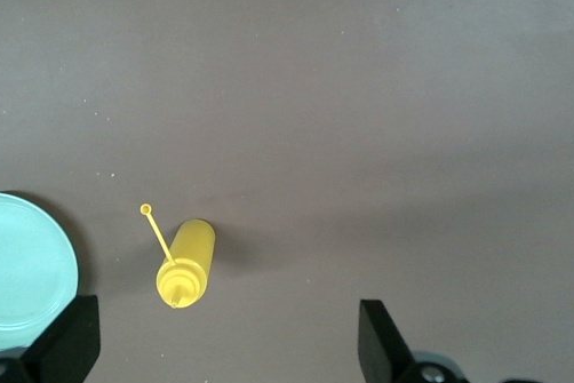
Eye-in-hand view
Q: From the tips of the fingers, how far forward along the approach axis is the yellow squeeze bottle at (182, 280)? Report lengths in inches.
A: 9.2 in
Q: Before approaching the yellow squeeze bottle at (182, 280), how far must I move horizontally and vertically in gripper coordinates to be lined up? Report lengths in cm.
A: left by 6.0 cm, down by 9.2 cm
